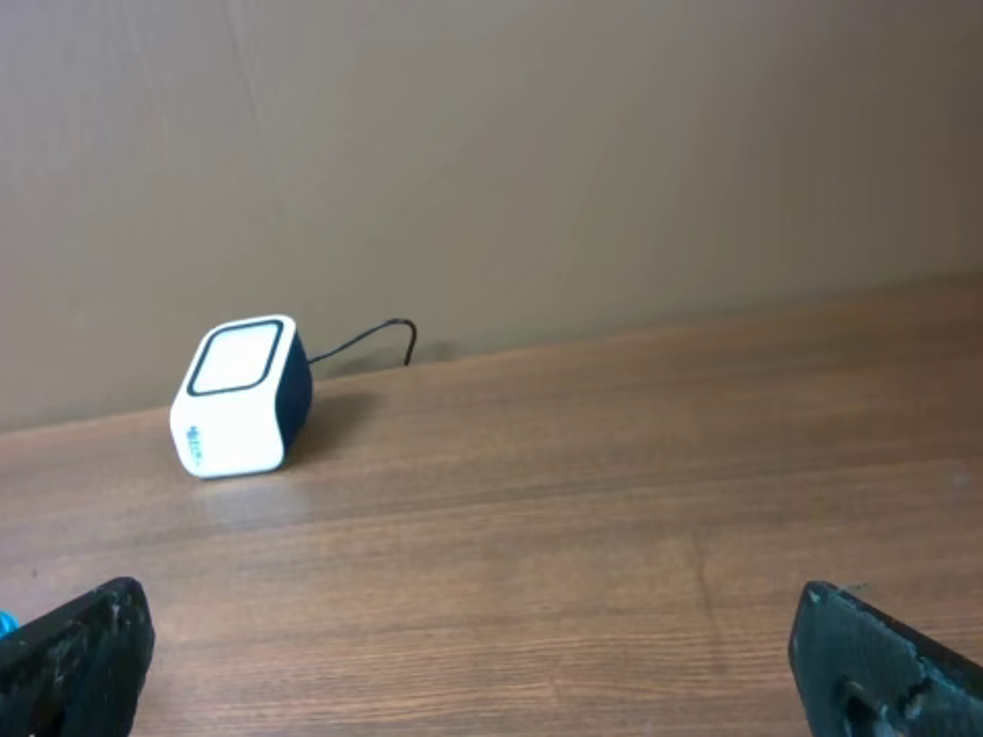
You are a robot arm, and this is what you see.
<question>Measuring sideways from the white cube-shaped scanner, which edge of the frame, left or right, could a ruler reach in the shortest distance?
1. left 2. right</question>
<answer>1.</answer>
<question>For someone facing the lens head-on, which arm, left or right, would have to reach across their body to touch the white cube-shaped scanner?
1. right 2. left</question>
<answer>2.</answer>
